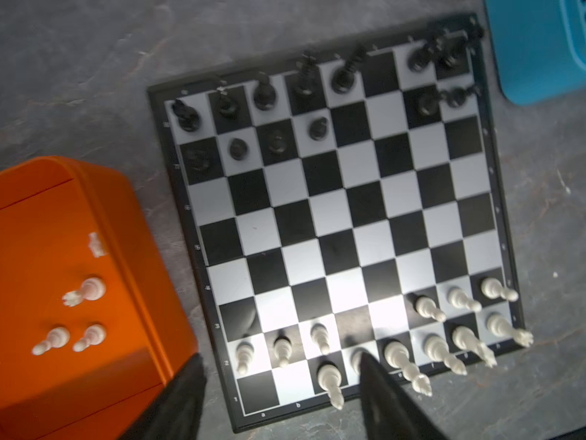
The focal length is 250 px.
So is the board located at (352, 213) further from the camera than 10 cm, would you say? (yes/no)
Yes
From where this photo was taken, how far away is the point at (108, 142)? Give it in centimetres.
20.6 cm
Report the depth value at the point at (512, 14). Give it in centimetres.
21.1 cm
